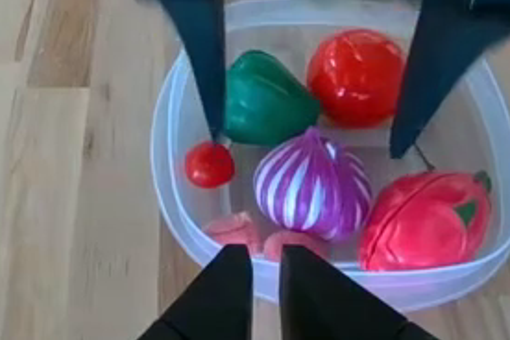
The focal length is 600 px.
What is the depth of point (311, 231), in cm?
28.3
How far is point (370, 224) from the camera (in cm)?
27.4
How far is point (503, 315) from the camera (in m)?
0.295
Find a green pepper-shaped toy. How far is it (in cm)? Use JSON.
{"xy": [272, 108], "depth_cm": 30.4}
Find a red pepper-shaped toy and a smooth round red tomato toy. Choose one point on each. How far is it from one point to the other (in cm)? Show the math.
Red pepper-shaped toy: at (431, 211), depth ≈ 26.1 cm
Smooth round red tomato toy: at (357, 63), depth ≈ 30.6 cm
Offset across the image ≈ 7.6 cm
Depth offset = 30.6 - 26.1 = 4.5 cm
Straight-line distance = √(offset across the image² + depth offset²) = √(7.6² + 4.5²) = 8.8 cm
